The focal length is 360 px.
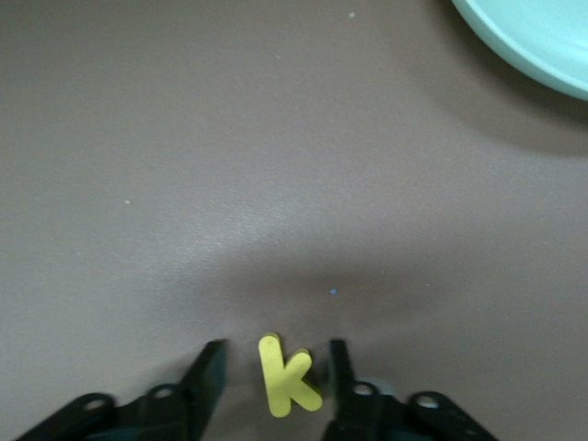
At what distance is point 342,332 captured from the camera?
0.158 meters

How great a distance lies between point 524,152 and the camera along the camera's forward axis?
16.8cm

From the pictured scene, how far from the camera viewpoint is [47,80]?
6.74 inches

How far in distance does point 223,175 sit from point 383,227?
7.8 cm

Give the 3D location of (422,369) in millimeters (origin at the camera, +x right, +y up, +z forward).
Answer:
(57, -66, 157)

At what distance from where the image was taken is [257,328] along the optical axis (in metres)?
0.158

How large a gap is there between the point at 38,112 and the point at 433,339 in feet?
0.694

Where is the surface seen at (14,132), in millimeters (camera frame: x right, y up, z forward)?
(-132, 42, 168)

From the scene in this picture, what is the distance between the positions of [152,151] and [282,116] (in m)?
0.063

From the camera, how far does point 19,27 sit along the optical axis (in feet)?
0.571

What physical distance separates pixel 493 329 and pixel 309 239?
0.092 metres

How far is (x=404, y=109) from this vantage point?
0.559 ft

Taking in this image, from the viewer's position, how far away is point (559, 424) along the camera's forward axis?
0.154m

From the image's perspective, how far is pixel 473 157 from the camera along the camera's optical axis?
0.168 meters

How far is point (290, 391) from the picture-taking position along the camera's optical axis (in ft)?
0.493

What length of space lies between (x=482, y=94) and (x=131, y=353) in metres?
0.203

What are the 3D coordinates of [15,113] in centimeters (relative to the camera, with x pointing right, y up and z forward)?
(-13.2, 5.0, 16.9)

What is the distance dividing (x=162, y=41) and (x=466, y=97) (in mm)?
150
